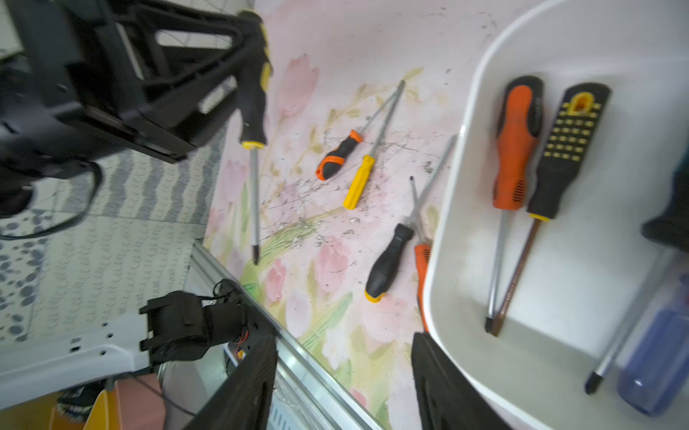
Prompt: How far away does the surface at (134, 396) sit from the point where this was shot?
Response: approximately 22.9 inches

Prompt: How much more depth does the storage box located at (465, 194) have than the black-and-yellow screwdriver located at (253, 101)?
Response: approximately 1.6 inches

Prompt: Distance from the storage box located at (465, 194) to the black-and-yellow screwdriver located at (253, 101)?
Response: approximately 6.7 inches

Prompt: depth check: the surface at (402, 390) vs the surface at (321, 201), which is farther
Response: the surface at (321, 201)

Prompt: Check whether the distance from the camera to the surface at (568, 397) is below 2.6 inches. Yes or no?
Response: no

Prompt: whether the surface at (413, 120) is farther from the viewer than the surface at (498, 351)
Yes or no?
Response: yes

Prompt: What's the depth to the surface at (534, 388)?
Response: approximately 6.3 inches

